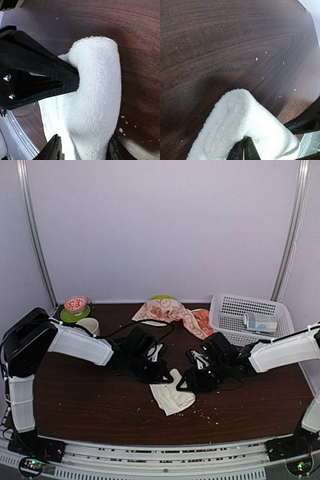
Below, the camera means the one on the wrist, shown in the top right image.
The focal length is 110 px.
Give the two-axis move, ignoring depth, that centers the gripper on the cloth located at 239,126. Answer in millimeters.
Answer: 3 left and 26 up
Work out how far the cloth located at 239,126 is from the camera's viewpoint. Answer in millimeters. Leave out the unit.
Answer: 77
